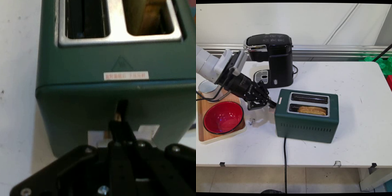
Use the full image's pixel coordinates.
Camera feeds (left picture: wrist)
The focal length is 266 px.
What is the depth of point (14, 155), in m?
0.318
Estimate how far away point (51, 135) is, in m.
0.245
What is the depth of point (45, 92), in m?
0.186
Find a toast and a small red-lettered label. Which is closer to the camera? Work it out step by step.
Toast: at (148, 6), depth ≈ 21.8 cm
Small red-lettered label: at (126, 76), depth ≈ 18.3 cm
Compare the depths: 18.3 < 21.8
Answer: small red-lettered label
